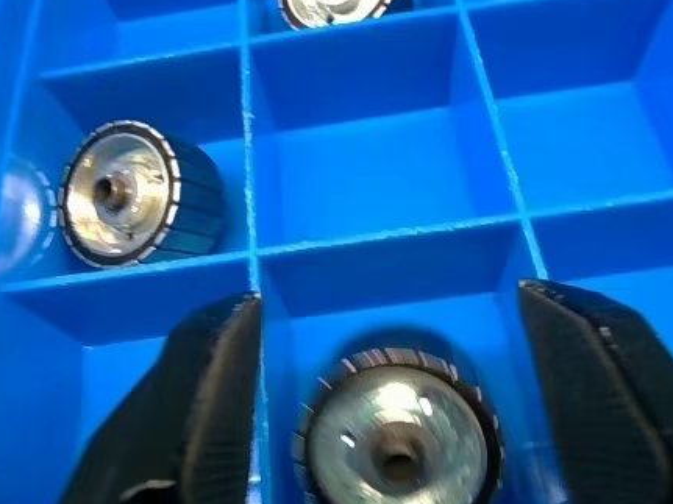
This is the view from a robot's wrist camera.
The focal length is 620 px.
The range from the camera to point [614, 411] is 7 centimeters.
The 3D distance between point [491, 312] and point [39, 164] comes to 11 centimeters.
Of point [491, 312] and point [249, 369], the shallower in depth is point [249, 369].
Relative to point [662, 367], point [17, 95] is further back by 6 centimeters.
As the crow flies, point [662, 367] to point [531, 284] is 3 centimeters.
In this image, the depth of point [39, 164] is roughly 14 centimeters.
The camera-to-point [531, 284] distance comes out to 11 centimeters.
